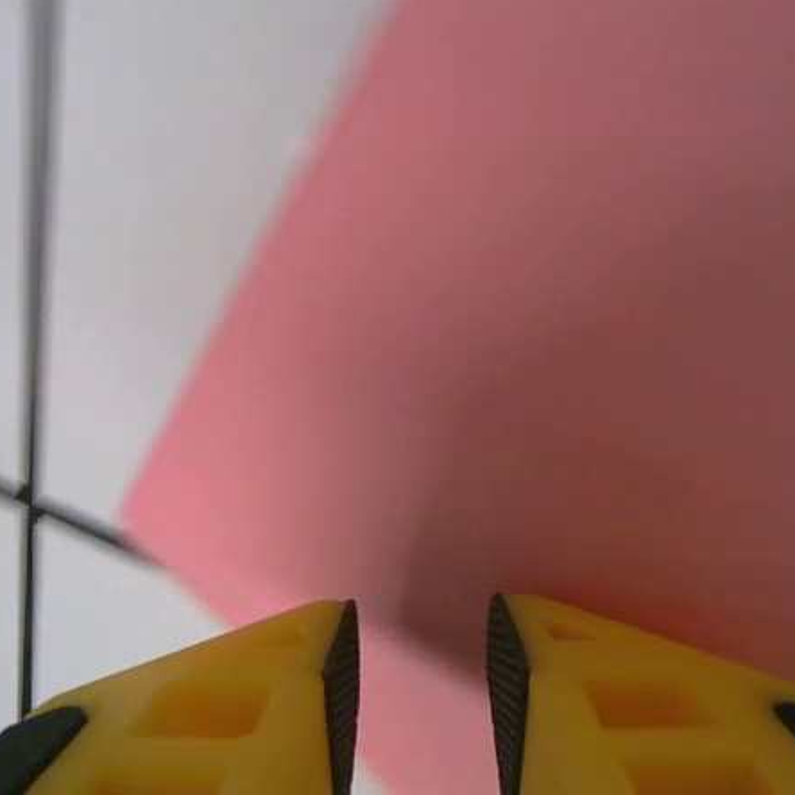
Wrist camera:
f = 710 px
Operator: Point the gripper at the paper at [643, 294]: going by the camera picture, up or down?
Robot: up
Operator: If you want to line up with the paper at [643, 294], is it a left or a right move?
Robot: right
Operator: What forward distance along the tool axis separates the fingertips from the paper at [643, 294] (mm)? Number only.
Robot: 9
